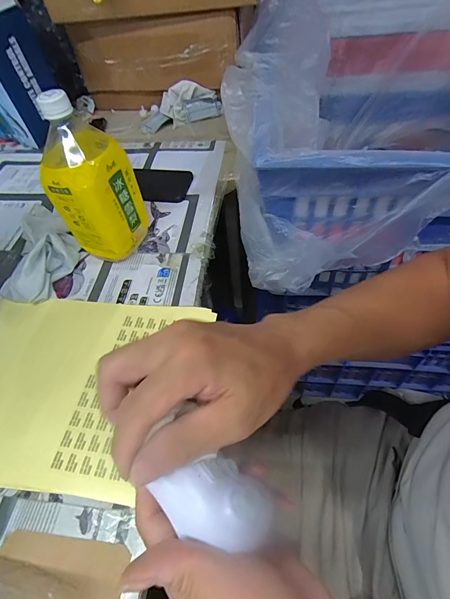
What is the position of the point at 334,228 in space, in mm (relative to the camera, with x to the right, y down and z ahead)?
(165, -108, 501)

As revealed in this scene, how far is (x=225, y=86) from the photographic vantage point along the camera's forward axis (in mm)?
528

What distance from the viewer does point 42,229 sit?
0.48 metres

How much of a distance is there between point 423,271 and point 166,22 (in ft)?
2.03

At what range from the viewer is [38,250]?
17.15 inches

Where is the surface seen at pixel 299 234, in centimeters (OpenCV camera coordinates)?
(11.1, -9.7, 49.6)

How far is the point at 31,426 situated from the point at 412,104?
122.9 cm

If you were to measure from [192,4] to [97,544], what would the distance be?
30.80 inches

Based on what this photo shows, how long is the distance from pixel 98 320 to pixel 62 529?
21.3cm

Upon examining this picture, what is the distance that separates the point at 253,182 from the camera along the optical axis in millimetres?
499

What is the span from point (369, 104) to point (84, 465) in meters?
1.20

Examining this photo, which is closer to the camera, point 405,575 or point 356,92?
point 405,575

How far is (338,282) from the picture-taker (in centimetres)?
64.8

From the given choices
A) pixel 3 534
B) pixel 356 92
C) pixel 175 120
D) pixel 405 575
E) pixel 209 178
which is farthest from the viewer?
pixel 356 92

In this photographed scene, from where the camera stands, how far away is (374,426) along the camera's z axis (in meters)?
0.44

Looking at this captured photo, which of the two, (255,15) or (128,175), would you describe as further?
(255,15)

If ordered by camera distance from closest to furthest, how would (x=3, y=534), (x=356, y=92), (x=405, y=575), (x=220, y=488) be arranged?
(x=220, y=488) → (x=3, y=534) → (x=405, y=575) → (x=356, y=92)

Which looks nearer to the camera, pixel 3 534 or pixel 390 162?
pixel 3 534

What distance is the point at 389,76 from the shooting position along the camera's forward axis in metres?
1.00

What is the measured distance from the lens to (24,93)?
24.61 inches

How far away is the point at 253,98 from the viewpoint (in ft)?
1.69

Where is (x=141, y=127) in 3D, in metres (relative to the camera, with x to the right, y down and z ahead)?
(-0.178, -0.367, 0.709)

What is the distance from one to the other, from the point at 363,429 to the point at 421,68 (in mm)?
1080
